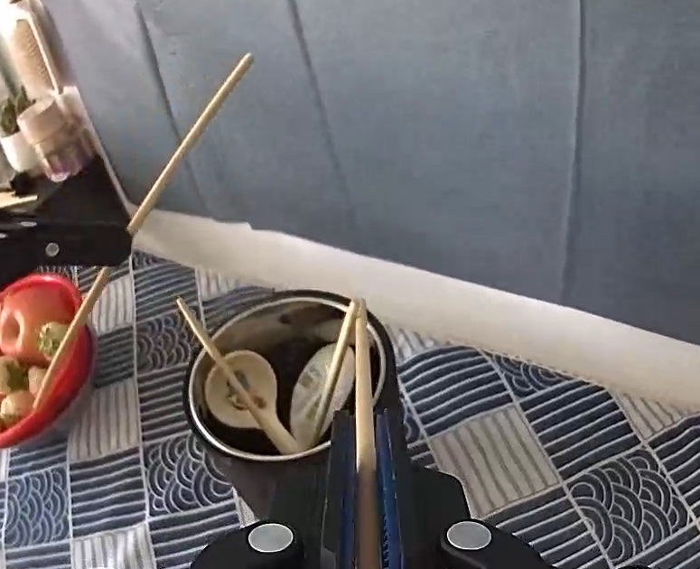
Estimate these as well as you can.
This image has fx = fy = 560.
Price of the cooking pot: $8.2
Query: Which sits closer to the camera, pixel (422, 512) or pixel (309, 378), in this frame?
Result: Pixel (422, 512)
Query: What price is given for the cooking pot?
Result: The cooking pot is priced at $8.2.
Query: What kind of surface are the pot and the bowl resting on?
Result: They are on a surface covered with a blue and white patterned cloth.
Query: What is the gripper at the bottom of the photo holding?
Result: A thin wooden stick
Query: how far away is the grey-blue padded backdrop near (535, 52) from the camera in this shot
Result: About 31.2 centimetres
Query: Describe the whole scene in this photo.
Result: Two dark grippers each hold a thin wooden stick over a table with a blue and white patterned cloth. In the middle is a dark pot with a shiny rim, containing a wooden spoon and other items, and at the left is a red bowl of what look like fruits or vegetables. A grey-blue fabric backdrop hangs behind, and a small potted plant and a jar are at the upper left.
